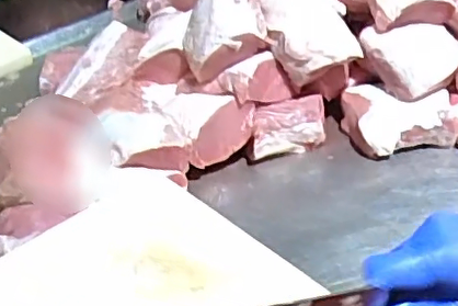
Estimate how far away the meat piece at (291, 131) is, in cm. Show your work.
Opposite edges: (252, 133), (324, 120)
Actual size ≈ 10.8 cm
Apparent size = √((324 − 252)² + (133 − 120)²) = 73 px
Focal length ≈ 640 px
Distance = focal length × actual size ÷ apparent size = 640 × 10.8 ÷ 73 = 94.7 cm
